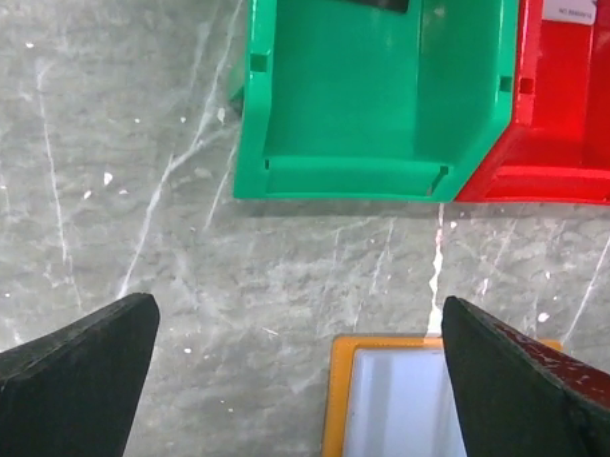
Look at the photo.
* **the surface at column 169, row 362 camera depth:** 29 centimeters
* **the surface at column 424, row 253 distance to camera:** 32 centimeters
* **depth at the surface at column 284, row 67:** 29 centimeters
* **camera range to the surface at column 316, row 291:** 31 centimeters
